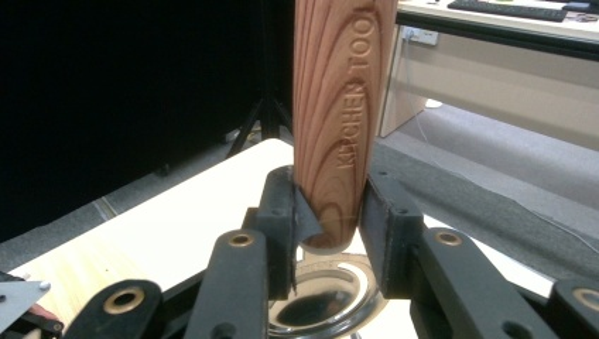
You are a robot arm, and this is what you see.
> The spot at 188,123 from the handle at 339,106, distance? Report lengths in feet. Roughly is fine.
5
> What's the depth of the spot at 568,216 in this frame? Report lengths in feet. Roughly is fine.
5
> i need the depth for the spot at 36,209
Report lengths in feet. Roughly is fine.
4
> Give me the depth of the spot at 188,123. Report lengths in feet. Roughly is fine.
5
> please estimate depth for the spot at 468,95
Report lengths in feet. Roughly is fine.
5
